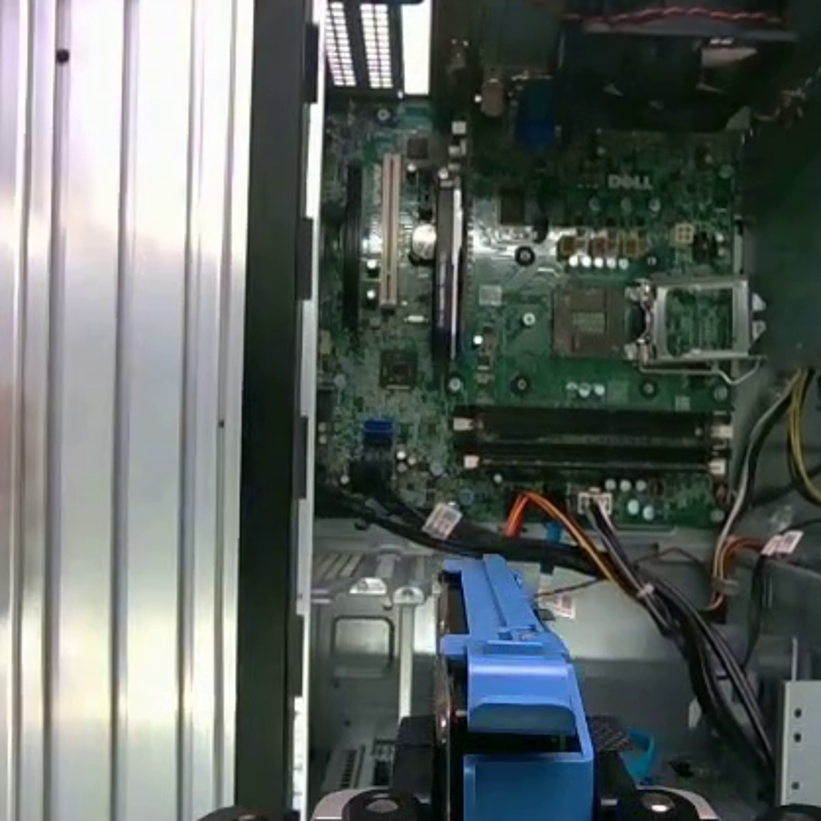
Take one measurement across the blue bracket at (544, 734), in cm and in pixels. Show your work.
Actual size ~ 2.0 cm
Endpoints: (470, 741), (588, 730)
Size in pixels = sqrt((588 - 470)**2 + (741 - 730)**2) = 119 px
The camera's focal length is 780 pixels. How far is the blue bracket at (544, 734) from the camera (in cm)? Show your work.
Depth = focal length * actual size / size in pixels = 780 * 2.0 / 119 = 13.1 cm
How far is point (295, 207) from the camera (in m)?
0.29
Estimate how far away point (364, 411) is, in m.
0.45
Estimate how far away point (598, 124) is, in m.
0.41
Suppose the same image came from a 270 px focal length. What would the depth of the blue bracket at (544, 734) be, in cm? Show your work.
Depth = focal length * actual size / size in pixels = 270 * 2.0 / 119 = 4.5 cm
